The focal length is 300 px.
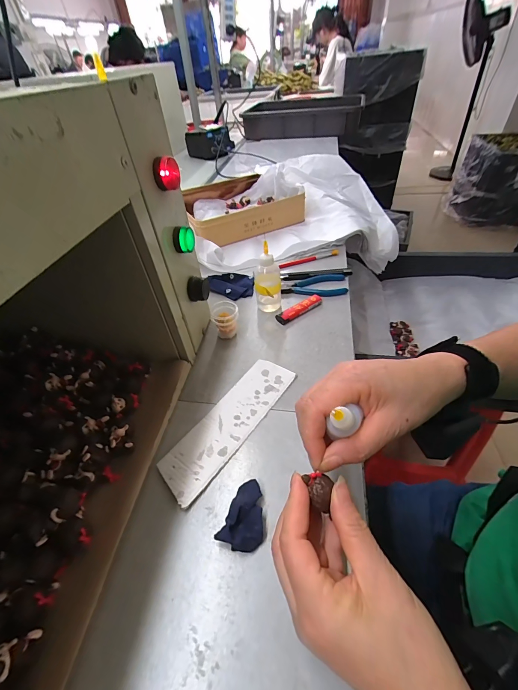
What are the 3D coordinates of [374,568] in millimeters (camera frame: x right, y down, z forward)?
(70, 136, 182)

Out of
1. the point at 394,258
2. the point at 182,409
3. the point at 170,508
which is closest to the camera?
the point at 170,508

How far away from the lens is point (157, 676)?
19.7cm

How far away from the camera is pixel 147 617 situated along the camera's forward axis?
220 mm

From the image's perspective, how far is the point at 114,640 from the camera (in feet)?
0.690

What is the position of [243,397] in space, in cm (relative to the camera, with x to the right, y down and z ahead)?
(-1.8, 6.1, 35.1)

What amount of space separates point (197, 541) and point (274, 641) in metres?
0.085

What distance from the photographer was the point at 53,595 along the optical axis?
21.9 centimetres

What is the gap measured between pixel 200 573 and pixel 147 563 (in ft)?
0.149

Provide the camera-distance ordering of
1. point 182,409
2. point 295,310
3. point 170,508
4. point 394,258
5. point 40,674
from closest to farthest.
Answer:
point 40,674
point 170,508
point 182,409
point 295,310
point 394,258

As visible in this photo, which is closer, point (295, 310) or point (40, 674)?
point (40, 674)

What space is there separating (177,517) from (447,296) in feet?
2.639

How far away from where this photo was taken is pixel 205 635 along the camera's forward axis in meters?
0.210

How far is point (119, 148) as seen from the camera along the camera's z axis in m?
0.231

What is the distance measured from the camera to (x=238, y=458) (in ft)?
0.987

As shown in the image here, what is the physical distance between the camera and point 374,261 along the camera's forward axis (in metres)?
0.679

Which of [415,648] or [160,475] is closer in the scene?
[415,648]

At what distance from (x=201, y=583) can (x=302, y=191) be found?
0.678 metres

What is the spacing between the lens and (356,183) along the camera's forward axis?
805mm

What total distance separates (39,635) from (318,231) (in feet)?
2.166

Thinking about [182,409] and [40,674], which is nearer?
[40,674]

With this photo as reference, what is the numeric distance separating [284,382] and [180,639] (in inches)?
9.34

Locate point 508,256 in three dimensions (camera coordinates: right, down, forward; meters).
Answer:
(0.622, -0.220, 0.747)
